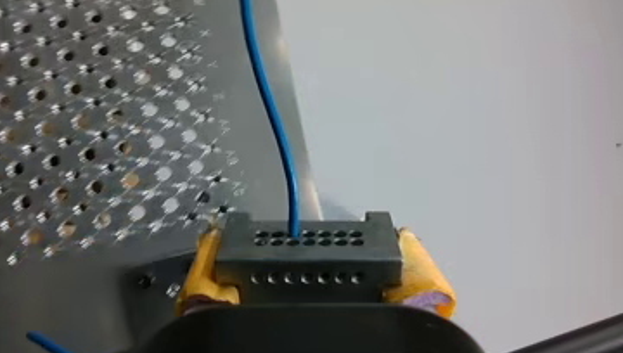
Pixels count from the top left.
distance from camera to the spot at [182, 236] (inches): 12.6
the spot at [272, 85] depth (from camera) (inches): 13.3
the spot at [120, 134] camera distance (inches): 12.3
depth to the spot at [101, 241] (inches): 12.1
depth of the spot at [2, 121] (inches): 11.7
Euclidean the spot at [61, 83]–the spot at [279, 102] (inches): 5.2
